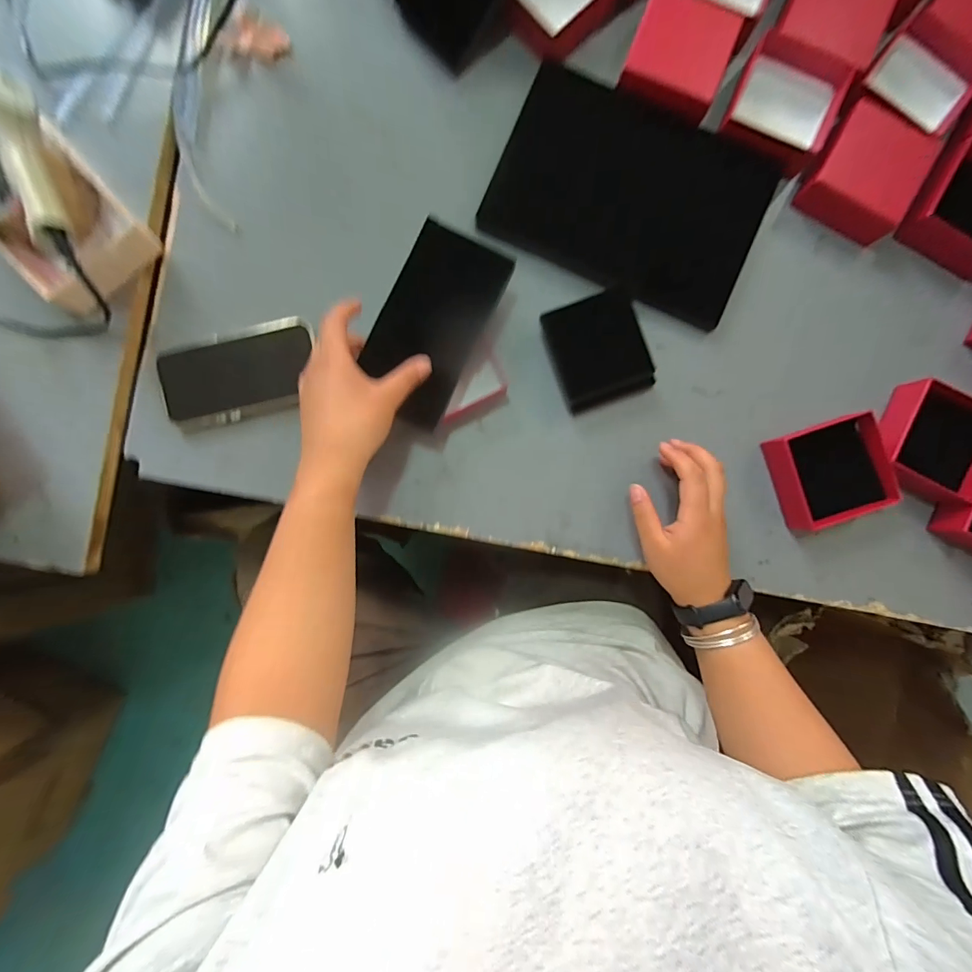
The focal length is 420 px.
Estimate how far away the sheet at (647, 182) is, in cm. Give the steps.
Edges: (506, 141), (750, 249)
True span ≈ 25.1 cm
Span in the image = sqrt((750 - 506)^2 + (249 - 141)^2) = 267 px
Distance = focal length * true span / span in the image = 420 * 25.1 / 267 = 39.5 cm
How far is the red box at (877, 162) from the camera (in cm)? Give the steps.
Edges: (902, 118), (833, 231)
True span ≈ 12.1 cm
Span in the image = sqrt((902 - 833)^2 + (231 - 118)^2) = 132 px
Distance = focal length * true span / span in the image = 420 * 12.1 / 132 = 38.5 cm
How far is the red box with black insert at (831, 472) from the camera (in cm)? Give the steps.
Edges: (774, 492), (886, 455)
True span ≈ 11.0 cm
Span in the image = sqrt((886 - 774)^2 + (492 - 455)^2) = 118 px
Distance = focal length * true span / span in the image = 420 * 11.0 / 118 = 39.2 cm
